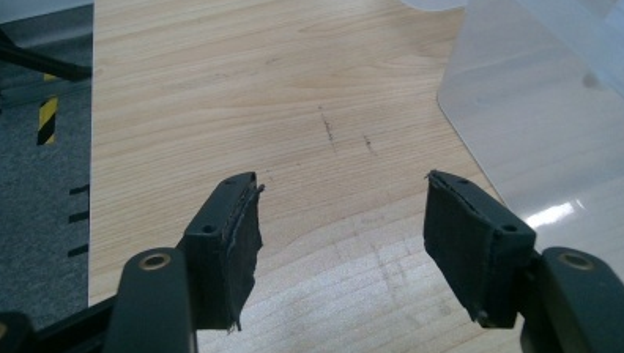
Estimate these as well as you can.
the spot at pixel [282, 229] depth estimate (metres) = 0.188
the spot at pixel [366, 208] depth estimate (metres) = 0.192
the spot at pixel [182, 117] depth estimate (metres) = 0.231
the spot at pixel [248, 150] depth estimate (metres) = 0.215
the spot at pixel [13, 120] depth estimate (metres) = 1.023
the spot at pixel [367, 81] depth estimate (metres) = 0.241
